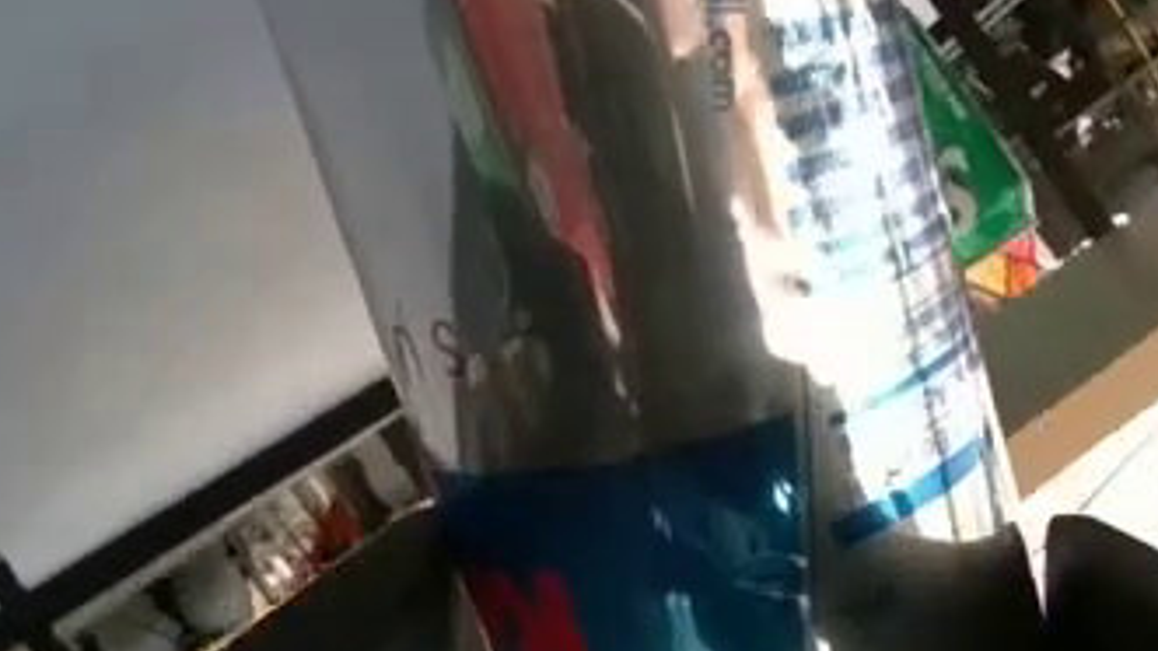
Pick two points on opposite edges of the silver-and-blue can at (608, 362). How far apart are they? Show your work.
Actual span: about 4.5 cm
Edge pixels: (417, 428), (946, 246)
Span in pixels = sqrt((946 - 417)^2 + (428 - 246)^2) = 559 px
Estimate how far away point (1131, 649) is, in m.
0.086
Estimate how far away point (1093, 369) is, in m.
0.221
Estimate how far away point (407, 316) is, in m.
0.090
